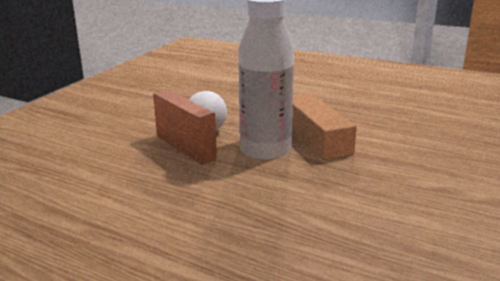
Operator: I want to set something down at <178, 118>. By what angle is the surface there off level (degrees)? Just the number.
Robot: 90
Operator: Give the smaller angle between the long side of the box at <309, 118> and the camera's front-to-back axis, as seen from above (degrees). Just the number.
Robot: 20
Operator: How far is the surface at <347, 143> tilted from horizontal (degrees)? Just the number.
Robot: 90
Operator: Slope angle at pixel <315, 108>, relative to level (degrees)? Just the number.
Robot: 0
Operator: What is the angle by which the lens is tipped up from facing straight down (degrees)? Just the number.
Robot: 63
